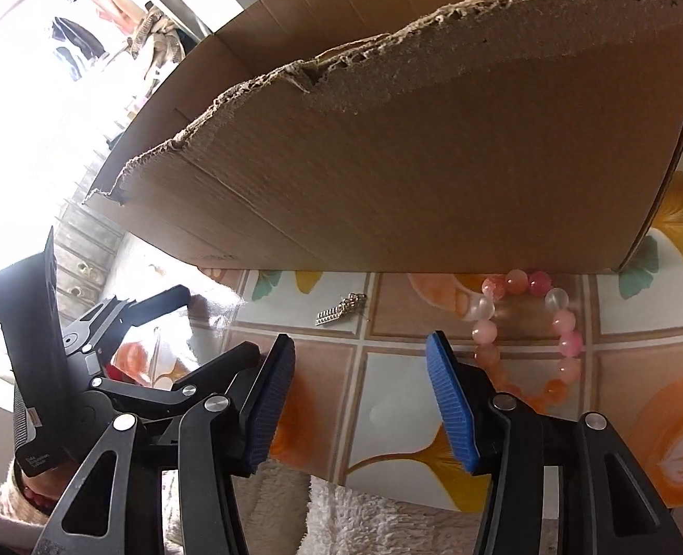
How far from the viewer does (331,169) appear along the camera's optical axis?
0.090 meters

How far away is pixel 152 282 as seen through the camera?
0.288 metres

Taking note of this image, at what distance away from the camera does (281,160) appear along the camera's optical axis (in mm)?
90

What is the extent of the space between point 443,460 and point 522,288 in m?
0.081

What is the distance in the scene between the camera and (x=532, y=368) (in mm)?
112

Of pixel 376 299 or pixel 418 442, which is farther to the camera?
pixel 376 299

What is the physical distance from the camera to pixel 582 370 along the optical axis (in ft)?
0.325

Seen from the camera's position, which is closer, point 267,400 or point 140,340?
point 267,400

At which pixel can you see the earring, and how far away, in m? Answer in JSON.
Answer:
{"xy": [341, 310], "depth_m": 0.166}

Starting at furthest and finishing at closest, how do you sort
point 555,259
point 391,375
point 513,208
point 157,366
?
1. point 157,366
2. point 391,375
3. point 555,259
4. point 513,208

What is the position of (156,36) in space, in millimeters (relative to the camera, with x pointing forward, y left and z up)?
(1303, 1179, 1456)

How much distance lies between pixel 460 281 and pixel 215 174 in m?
0.115

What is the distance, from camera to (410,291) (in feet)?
0.504

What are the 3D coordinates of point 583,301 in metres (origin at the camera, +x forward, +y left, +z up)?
(0.109, -0.103, -0.011)

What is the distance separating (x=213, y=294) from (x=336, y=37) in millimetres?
237

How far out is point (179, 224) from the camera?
0.160m

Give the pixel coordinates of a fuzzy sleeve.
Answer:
(5, 500)

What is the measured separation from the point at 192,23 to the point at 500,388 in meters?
2.133

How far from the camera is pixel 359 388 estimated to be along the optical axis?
14.4 cm

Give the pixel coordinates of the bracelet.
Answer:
[559, 323]

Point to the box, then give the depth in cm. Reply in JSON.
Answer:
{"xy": [432, 156], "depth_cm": 7.4}
